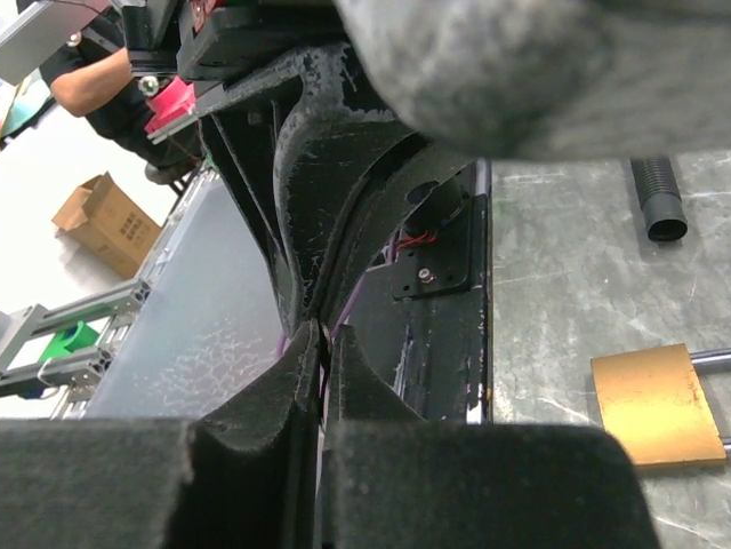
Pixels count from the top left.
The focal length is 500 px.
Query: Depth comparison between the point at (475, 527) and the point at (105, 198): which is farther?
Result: point at (105, 198)
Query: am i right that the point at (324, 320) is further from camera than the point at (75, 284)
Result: no
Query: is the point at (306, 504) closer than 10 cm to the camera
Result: yes
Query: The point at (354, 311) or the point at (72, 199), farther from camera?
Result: point at (72, 199)
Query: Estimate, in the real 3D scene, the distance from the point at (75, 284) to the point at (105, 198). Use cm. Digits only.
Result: 46.4
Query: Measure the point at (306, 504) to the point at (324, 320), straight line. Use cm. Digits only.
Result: 9.6
